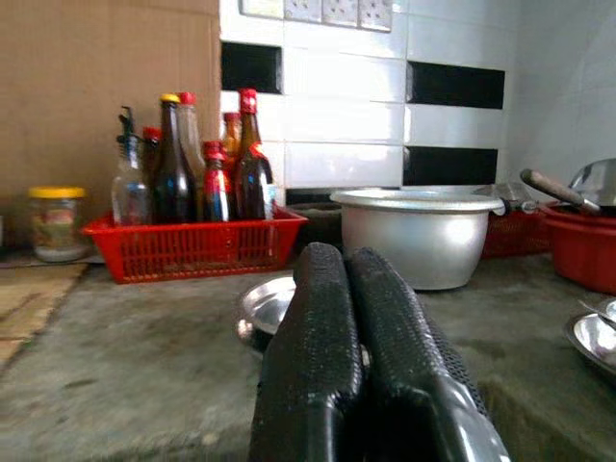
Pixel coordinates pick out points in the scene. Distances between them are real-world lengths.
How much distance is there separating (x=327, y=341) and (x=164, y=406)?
0.860 feet

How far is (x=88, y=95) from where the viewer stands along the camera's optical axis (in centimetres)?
67.5

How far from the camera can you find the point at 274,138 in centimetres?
80.9

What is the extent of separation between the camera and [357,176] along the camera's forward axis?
0.88 meters

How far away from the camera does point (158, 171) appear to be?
0.58 metres

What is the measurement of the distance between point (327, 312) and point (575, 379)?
0.35 m

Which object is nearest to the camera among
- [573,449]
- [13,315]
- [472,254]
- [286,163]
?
[573,449]

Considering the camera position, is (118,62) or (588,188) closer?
(588,188)

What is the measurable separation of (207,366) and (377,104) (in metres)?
0.71

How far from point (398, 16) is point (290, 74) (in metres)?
0.29

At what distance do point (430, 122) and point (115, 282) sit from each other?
74.2 centimetres

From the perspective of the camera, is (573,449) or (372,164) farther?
(372,164)

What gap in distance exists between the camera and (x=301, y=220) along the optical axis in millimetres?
587

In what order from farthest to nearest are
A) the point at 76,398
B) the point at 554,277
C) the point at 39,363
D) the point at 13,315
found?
the point at 554,277
the point at 13,315
the point at 39,363
the point at 76,398

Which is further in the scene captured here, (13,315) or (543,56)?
(543,56)

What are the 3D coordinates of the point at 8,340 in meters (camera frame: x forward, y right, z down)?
(0.351, -0.272, 0.102)

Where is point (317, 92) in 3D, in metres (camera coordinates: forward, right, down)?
(0.825, 0.017, -0.284)

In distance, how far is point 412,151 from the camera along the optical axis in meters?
0.91

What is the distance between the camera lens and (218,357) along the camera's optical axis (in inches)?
13.51

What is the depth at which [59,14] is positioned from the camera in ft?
2.12

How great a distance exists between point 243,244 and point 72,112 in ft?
1.30

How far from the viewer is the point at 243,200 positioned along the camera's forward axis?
59.7cm

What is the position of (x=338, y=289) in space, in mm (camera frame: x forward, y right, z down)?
(71, 5, 11)
